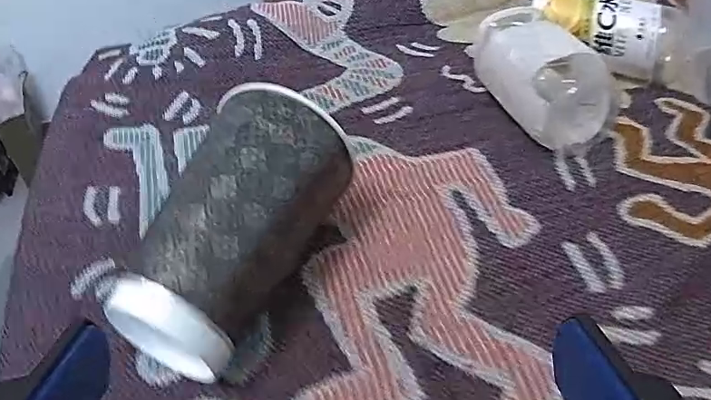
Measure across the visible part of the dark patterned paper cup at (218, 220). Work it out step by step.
Actual size: about 7.2 cm
Opposite edges: (171, 191), (297, 269)
Size in pixels = sqrt((297 - 171)^2 + (269 - 191)^2) = 148 px
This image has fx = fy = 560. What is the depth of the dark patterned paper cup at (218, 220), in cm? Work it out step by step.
Distance from the camera = focal length * actual size / size in pixels = 560 * 7.2 / 148 = 27.2 cm
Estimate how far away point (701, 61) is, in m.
0.34
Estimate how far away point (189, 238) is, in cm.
23.7
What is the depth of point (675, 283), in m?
0.25
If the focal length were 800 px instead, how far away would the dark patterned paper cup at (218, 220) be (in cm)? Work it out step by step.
Distance from the camera = focal length * actual size / size in pixels = 800 * 7.2 / 148 = 38.9 cm
